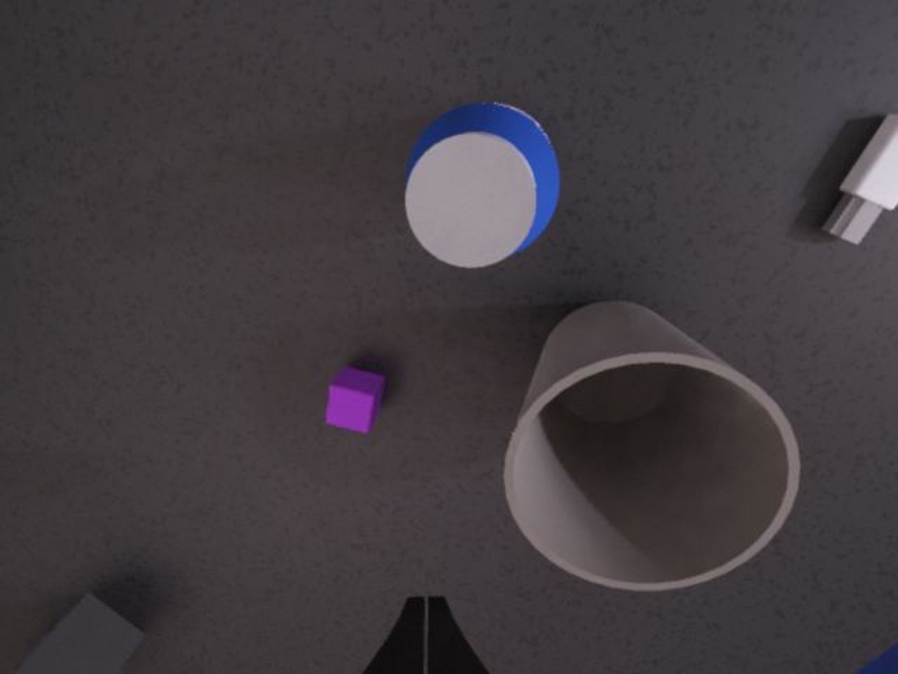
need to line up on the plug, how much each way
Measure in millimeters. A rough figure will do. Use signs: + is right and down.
[158, -119]

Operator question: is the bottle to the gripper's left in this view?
No

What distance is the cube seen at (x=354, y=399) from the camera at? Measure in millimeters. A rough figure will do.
252

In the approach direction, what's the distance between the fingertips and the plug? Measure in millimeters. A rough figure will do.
61

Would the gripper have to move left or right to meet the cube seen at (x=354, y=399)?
left

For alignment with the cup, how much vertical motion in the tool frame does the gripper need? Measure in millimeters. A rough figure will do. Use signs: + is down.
-11

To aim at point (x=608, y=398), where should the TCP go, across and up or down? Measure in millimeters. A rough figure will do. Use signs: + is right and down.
[81, -29]

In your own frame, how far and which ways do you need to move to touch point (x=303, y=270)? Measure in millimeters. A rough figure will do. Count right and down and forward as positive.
[-56, -85, 115]

